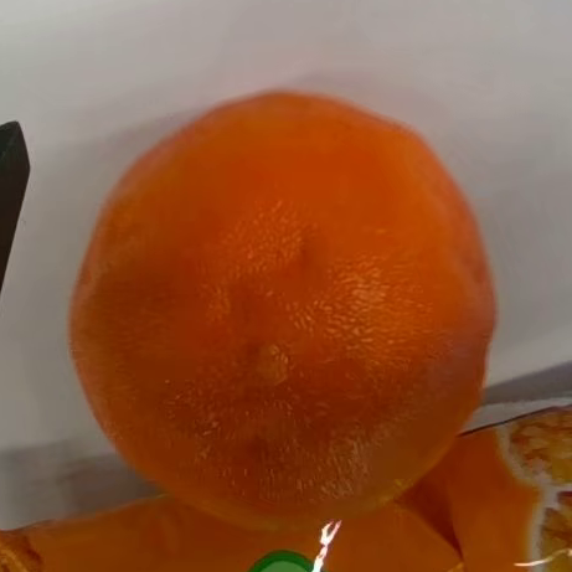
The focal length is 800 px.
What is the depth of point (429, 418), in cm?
12.3
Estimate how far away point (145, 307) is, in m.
0.120
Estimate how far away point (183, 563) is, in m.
0.165
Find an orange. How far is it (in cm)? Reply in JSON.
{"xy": [284, 305], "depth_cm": 11.4}
